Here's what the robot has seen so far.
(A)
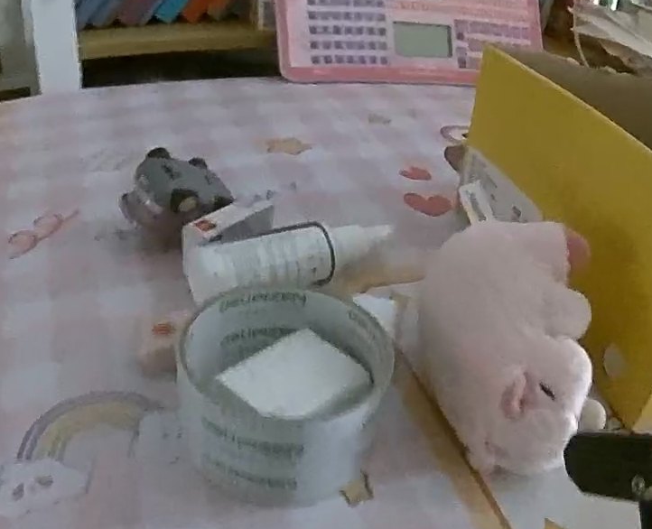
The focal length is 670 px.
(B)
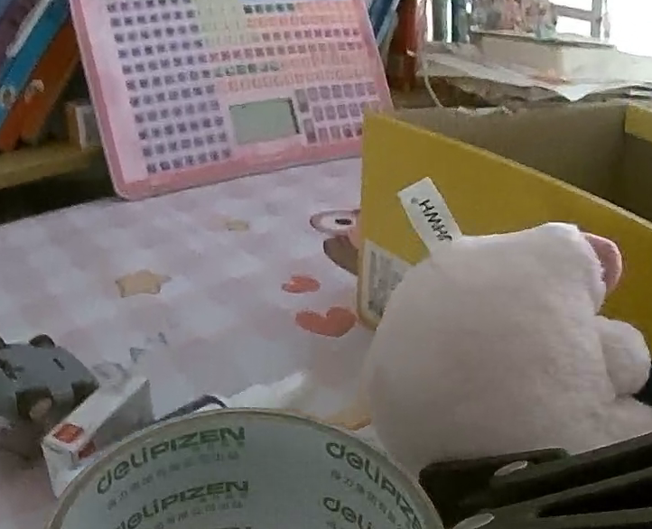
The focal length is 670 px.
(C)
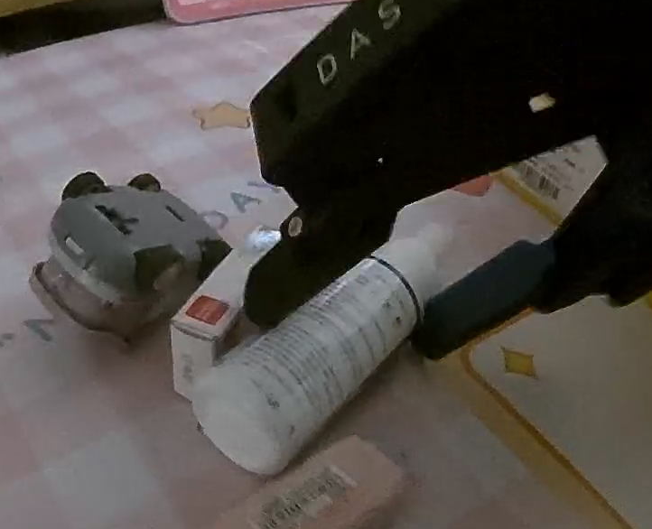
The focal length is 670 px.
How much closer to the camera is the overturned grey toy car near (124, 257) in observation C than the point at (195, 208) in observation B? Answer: 36.5 cm
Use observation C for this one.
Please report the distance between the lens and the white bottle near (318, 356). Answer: 17.8 cm
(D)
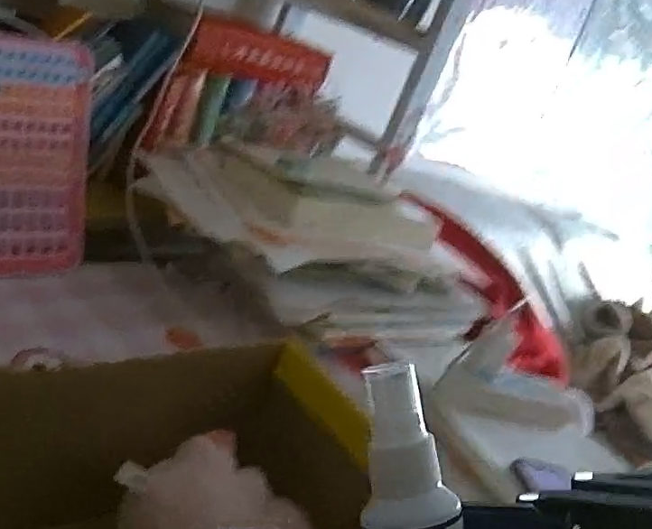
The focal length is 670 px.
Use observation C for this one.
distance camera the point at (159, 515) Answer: 16.8 cm
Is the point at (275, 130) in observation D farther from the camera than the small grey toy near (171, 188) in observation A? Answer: yes
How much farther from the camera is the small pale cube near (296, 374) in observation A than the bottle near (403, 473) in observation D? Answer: 7.0 cm
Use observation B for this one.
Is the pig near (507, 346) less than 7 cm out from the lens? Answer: no
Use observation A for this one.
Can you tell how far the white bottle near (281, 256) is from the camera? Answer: 33.6 cm
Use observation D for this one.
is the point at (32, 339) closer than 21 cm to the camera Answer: no
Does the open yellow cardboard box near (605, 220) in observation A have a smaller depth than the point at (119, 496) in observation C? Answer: no
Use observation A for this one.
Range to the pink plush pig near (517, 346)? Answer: 25.3 cm
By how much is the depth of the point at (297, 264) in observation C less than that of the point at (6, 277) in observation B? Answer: 29.1 cm
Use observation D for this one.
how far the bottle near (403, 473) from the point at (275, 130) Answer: 66.2 cm
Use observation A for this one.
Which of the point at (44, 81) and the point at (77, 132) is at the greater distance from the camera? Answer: the point at (44, 81)
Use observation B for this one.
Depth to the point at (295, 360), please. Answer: 34.4 cm
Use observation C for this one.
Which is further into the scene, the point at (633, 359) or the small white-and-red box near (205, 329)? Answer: the point at (633, 359)
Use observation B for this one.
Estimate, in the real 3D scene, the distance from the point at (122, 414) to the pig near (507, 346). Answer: 16.8 cm
